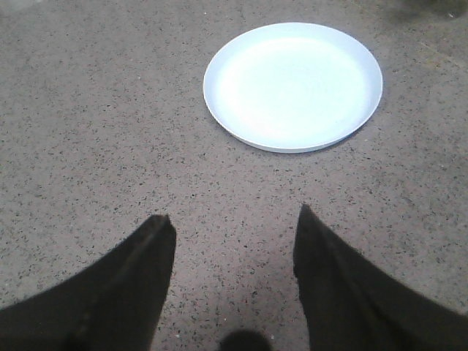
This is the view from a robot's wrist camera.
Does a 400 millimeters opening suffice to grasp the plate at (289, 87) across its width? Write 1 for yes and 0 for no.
1

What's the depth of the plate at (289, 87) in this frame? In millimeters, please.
I'd estimate 392 millimeters.

